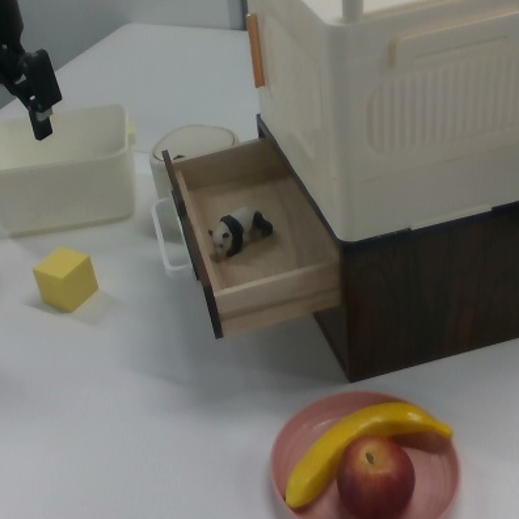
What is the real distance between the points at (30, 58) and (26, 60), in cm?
0.6
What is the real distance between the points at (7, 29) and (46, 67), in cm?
5.4
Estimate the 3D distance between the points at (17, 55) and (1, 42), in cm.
2.2
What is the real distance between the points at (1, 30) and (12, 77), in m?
0.056
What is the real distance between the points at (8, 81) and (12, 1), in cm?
8.3
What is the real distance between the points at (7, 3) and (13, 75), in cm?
7.7
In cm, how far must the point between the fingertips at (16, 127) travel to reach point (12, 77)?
7.9
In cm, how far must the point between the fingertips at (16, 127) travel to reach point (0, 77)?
8.0
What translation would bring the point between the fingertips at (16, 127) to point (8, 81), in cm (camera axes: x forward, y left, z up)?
-7.0, -0.9, 4.2
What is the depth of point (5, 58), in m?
0.837
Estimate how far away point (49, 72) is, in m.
0.839
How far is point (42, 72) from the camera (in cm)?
83.9
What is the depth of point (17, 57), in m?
0.835
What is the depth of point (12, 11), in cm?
82.1
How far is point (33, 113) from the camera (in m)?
0.865
